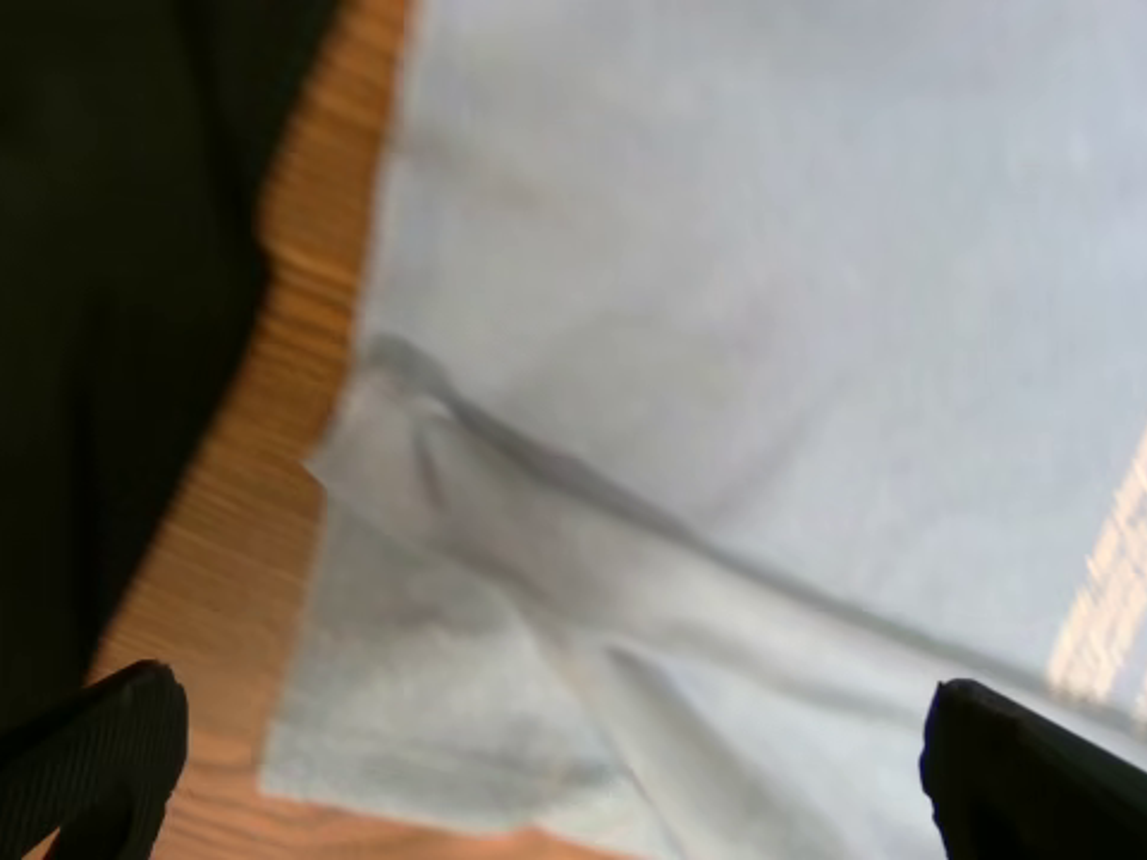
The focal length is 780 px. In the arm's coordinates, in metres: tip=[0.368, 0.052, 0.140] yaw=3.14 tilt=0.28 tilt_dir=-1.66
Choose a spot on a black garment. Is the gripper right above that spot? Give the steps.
Black garment: at (34, 142)
Spot straight below the gripper: (544, 456)
Gap right in the picture ≈ -0.136 m
Gap up in the picture ≈ 0.089 m
Picture right, in the arm's axes = (cos(yaw), sin(yaw)) = (cos(3.14), sin(3.14)) = (-1.000, 0.002)
Picture up, in the arm's axes = (-sin(yaw), cos(yaw)) = (-0.002, -1.000)
Move = gap right × picture right + gap up × picture up = -0.136 × (-1.000, 0.002) + 0.089 × (-0.002, -1.000) = (0.136, -0.089) m
Target = tip + move = (0.368, 0.052) + (0.136, -0.089) = (0.504, -0.037) m
Length of the move = √(0.136² + (-0.089)²) = 0.163 m
Lined up (within 0.02 m)? 0.163 ≥ 0.02, so no
